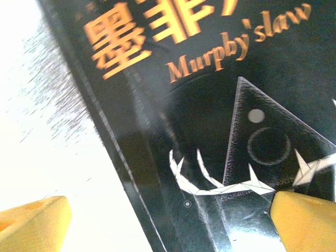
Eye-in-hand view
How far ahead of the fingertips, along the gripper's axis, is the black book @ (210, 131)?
about 0.8 inches

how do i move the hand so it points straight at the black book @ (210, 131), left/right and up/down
0.8 inches right, 1.1 inches up

